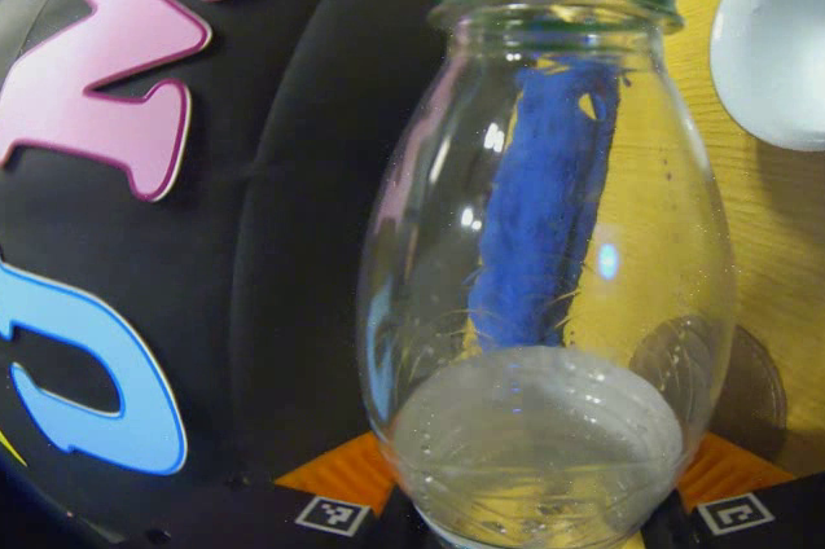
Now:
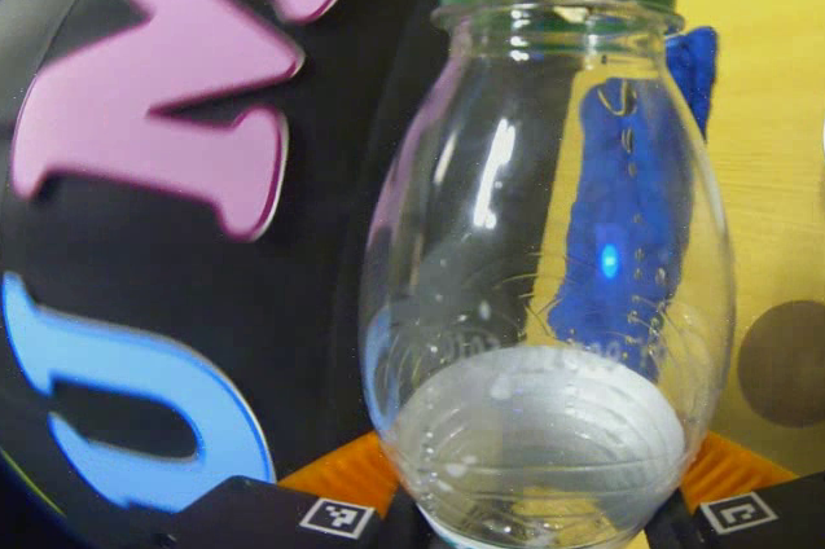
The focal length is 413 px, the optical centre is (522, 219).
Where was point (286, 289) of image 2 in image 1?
[189, 252]
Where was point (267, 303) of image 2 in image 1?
[173, 264]
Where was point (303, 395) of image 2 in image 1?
[205, 357]
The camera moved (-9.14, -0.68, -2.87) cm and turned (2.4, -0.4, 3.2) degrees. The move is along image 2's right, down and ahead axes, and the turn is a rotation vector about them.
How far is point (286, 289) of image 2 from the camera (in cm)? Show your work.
In image 1: (189, 252)
Lens distortion: too large to triangulate
Depth by eye ≈ 31.1 cm
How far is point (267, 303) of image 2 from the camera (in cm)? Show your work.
In image 1: (173, 264)
Lens distortion: too large to triangulate
Depth by eye ≈ 30.3 cm
